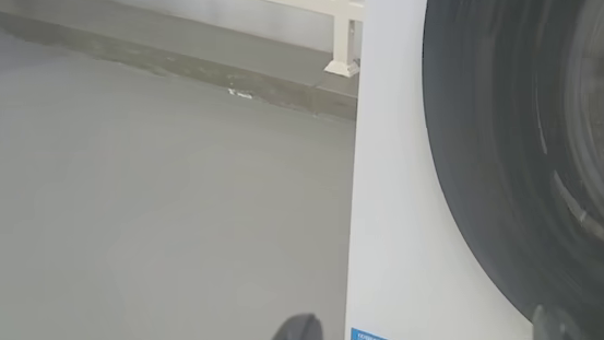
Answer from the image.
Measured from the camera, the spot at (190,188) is 98.2 cm away.
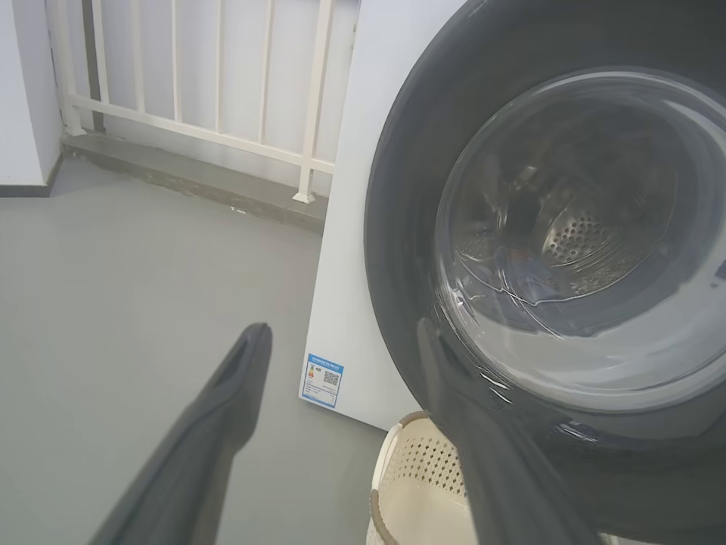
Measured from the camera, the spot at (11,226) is 97.3 cm away.
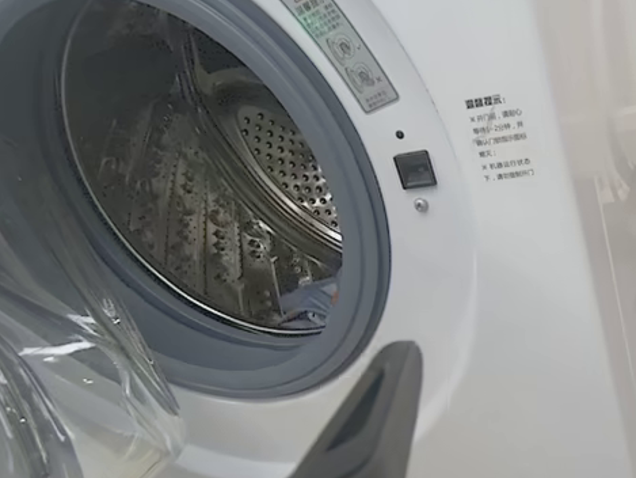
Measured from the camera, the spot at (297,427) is 55.0 cm away.
